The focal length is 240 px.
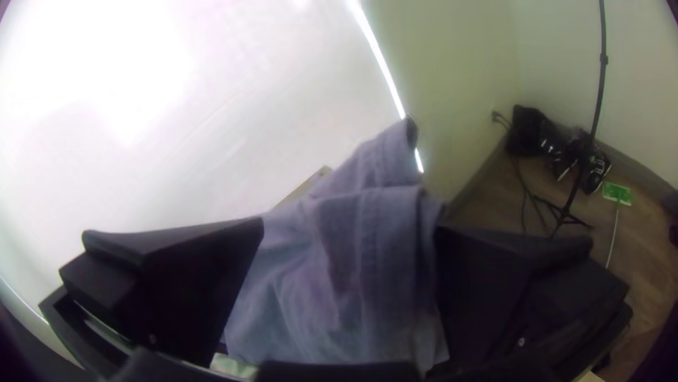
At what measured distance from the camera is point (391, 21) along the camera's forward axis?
587mm

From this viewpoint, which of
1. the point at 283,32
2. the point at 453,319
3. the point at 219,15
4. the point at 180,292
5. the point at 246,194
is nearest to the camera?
the point at 180,292

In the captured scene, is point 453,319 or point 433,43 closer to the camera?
point 453,319

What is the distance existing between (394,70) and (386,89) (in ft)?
0.204

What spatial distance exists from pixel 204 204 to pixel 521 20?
1606 mm

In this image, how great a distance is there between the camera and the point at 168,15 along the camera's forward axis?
13.14 inches

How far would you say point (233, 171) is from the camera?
1.749ft

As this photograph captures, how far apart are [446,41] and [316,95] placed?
1.713 ft

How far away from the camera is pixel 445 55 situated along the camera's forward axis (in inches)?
28.85

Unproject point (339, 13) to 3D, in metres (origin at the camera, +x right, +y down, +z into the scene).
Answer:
(-0.001, -0.364, 0.513)

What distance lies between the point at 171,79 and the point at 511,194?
155.1cm

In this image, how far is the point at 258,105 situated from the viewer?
51.2 cm

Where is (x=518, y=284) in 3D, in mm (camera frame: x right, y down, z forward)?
(45, 31, 42)

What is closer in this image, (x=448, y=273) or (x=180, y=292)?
(x=180, y=292)

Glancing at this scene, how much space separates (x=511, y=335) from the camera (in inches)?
1.49

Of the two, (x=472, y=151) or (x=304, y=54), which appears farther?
(x=472, y=151)

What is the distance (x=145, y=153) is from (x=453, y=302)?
58.4 centimetres

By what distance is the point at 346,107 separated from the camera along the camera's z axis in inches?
24.50

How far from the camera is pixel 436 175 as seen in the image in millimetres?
942

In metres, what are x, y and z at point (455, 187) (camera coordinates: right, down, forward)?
(0.554, 0.122, 1.068)

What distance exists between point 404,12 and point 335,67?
0.938 ft

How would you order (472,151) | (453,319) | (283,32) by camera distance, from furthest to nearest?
(472,151) > (283,32) > (453,319)

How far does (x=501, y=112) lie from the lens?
107.8 cm
